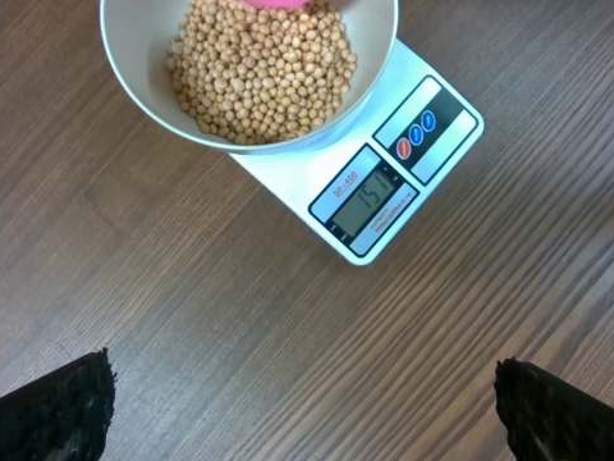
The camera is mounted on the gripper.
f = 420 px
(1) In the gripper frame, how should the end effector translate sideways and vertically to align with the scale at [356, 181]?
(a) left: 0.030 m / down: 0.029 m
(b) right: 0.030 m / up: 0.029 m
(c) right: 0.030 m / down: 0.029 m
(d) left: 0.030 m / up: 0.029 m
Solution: c
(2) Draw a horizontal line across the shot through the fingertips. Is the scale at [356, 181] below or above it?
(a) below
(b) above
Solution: b
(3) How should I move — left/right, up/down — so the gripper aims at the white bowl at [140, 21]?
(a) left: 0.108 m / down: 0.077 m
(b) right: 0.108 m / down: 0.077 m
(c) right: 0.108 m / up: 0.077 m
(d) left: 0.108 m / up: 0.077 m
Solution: d
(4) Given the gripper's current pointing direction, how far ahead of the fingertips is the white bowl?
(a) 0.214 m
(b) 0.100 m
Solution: a
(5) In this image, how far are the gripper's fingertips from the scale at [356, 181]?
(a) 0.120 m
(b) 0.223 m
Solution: b
